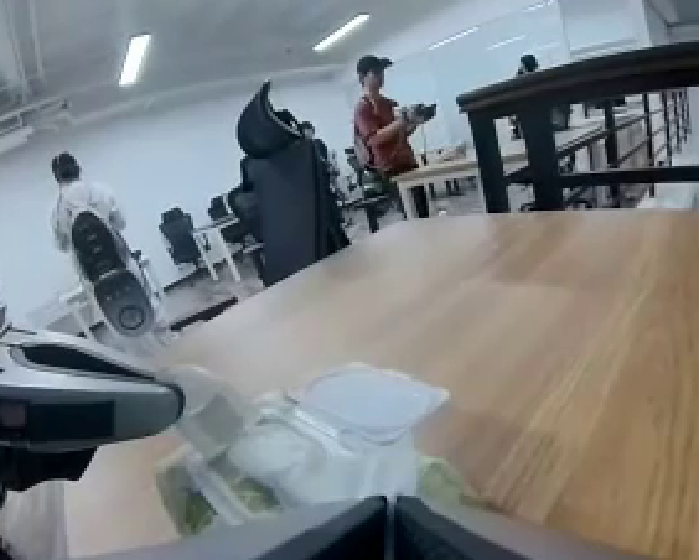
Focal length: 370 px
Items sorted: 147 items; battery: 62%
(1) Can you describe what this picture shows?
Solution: A tilted view of an office-like room shows a wooden table with clear and white plastic items on it, parts of a robot or gripper in the foreground, and people, desks and chairs in the background.
(2) Which sits closer to the camera, pixel (459, 35) or pixel (611, 447), in this frame?
Solution: Pixel (611, 447).
(3) Is pixel (278, 192) at a shallower depth than pixel (690, 221)? Answer yes or no.
Solution: No
(4) What's the depth to the point at pixel (316, 449)? Round it.
Solution: It's about 18 centimetres away.
(5) What distance is pixel (628, 437) from the camera at? Round it.
Solution: Looks like 17 centimetres.
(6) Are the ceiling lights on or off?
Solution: The ceiling lights are on.
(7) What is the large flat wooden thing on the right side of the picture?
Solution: It is a table with a wood-grain top.
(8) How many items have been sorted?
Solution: 147 items
